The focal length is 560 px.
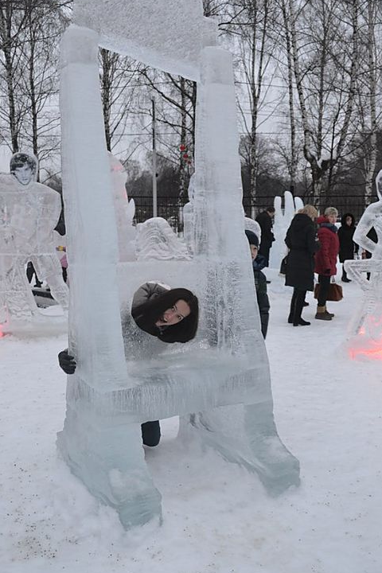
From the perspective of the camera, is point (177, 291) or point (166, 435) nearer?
point (177, 291)

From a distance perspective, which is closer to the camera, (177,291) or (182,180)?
(177,291)

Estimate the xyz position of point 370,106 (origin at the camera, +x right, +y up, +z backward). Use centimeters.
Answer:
(513, 515, -1598)

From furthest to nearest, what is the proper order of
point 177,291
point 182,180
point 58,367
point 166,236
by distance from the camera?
point 182,180, point 166,236, point 58,367, point 177,291

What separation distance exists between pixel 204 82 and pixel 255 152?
13710 mm

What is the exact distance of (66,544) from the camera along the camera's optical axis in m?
2.53

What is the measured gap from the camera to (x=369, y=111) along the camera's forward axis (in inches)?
651

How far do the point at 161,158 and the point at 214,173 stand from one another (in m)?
14.2

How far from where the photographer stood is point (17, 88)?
14845mm

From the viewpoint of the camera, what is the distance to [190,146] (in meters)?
14.9

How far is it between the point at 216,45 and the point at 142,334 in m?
1.73

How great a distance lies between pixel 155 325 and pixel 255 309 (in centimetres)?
59

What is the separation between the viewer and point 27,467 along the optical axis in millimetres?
3297

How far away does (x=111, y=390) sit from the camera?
2.76 m

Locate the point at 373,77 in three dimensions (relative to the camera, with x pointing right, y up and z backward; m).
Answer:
(5.10, 5.83, -15.62)

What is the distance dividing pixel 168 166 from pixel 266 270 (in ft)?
22.4

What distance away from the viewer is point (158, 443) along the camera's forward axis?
3.54 metres

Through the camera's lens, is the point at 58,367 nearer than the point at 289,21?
Yes

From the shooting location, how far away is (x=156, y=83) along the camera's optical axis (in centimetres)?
1476

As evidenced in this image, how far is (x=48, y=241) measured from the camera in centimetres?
693

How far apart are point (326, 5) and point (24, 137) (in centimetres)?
915

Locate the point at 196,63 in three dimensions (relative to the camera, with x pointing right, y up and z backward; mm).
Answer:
(30, 1300, -3250)

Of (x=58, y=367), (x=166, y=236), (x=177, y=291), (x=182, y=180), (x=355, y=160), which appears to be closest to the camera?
(x=177, y=291)
